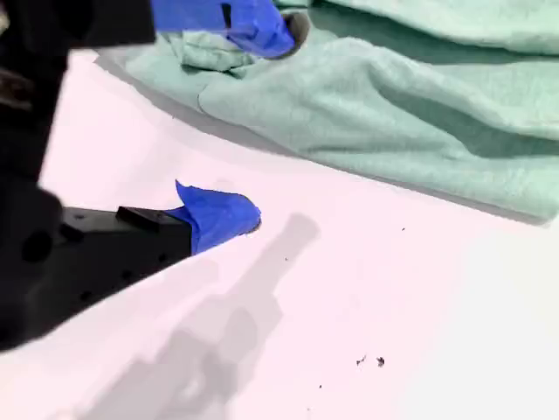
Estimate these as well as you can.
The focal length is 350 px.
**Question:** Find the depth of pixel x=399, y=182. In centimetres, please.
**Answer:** 17.5 centimeters

